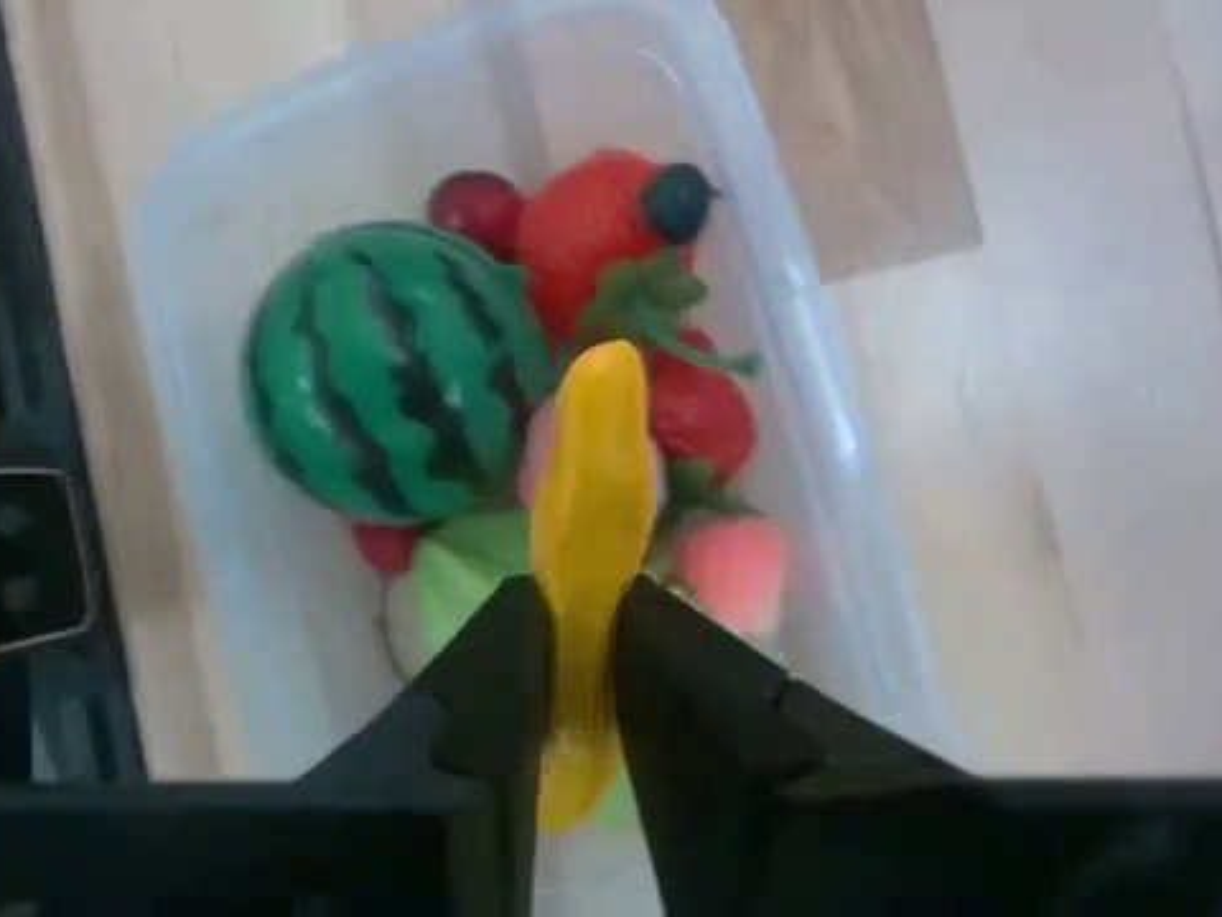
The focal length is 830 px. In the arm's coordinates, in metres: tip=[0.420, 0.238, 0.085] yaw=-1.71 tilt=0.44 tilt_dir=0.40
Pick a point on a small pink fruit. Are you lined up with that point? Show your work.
Small pink fruit: at (734, 548)
Spot straight below the gripper: (577, 605)
Offset right in the picture ≈ 0.023 m
Offset up in the picture ≈ 0.003 m
Picture right, in the arm's axes = (cos(yaw), sin(yaw)) = (cos(-1.71), sin(-1.71)) = (-0.139, -0.990)
Picture up, in the arm's axes = (-sin(yaw), cos(yaw)) = (0.990, -0.139)
Move = offset right × picture right + offset up × picture up = 0.023 × (-0.139, -0.990) + 0.003 × (0.990, -0.139) = (0.000, -0.023) m
Target = tip + move = (0.420, 0.238) + (0.000, -0.023) = (0.420, 0.215) m
Distance to move = √(0.000² + (-0.023)²) = 0.023 m
Lined up (within 0.02 m)? 0.023 ≥ 0.02, so no
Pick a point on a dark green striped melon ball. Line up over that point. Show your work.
Dark green striped melon ball: at (395, 352)
Spot straight below the gripper: (577, 605)
Offset right in the picture ≈ -0.035 m
Offset up in the picture ≈ 0.039 m
Picture right, in the arm's axes = (cos(yaw), sin(yaw)) = (cos(-1.71), sin(-1.71)) = (-0.139, -0.990)
Picture up, in the arm's axes = (-sin(yaw), cos(yaw)) = (0.990, -0.139)
Move = offset right × picture right + offset up × picture up = -0.035 × (-0.139, -0.990) + 0.039 × (0.990, -0.139) = (0.043, 0.029) m
Target = tip + move = (0.420, 0.238) + (0.043, 0.029) = (0.463, 0.267) m
Distance to move = √(0.043² + 0.029²) = 0.052 m
Lined up already (within 0.02 m)? 0.052 ≥ 0.02, so no
